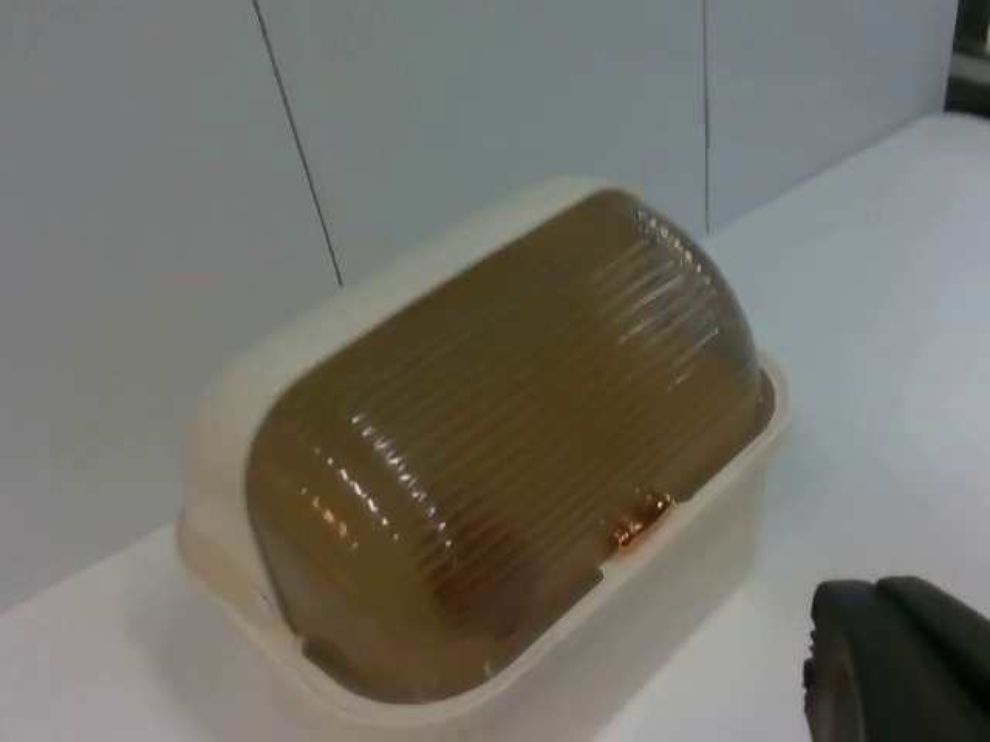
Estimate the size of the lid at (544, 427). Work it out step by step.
Physical size ≈ 30.1 cm
Opposite edges: (281, 603), (735, 300)
Size in the image = √((735 - 281)² + (603 - 300)²) = 546 px
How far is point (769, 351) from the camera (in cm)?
81.5
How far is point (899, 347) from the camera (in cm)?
79.3
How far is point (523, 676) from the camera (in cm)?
45.1
